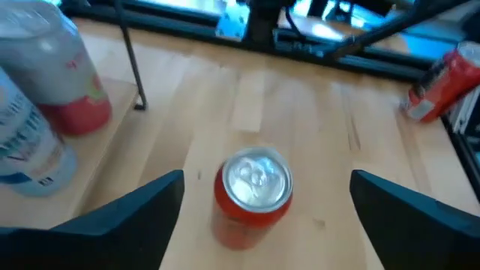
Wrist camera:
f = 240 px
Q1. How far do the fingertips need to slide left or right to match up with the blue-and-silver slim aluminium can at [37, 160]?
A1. To line the gripper up with the blue-and-silver slim aluminium can at [37, 160], it needs to move 17.8 cm left.

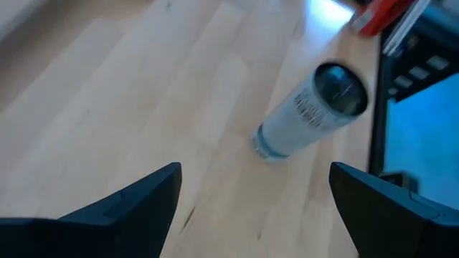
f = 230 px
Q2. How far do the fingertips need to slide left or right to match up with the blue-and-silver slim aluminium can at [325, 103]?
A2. To line the gripper up with the blue-and-silver slim aluminium can at [325, 103], it needs to move 6.5 cm right.

